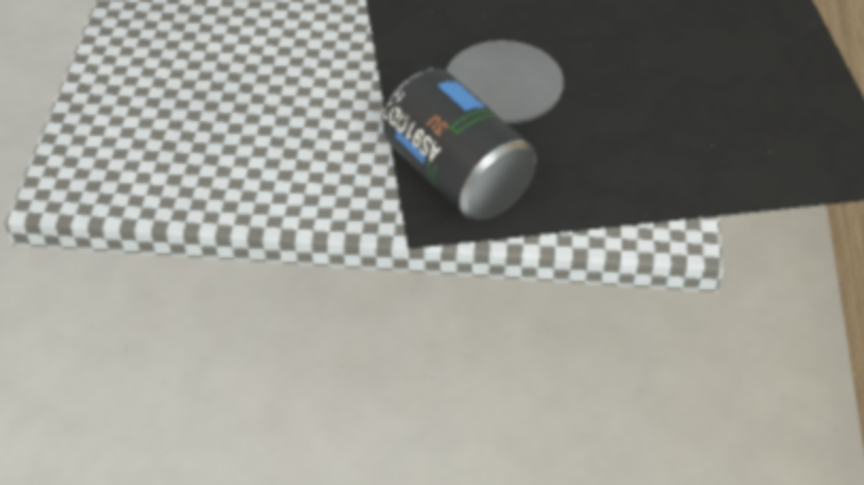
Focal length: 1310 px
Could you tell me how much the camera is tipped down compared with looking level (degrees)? About 49°.
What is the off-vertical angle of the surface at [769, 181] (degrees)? About 90°.
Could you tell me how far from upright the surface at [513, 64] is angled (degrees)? About 90°.
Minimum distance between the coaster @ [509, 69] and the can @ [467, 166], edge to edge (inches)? About 0.9 inches.
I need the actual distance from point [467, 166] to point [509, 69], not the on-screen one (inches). About 7.5 inches.
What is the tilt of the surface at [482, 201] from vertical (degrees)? About 0°.
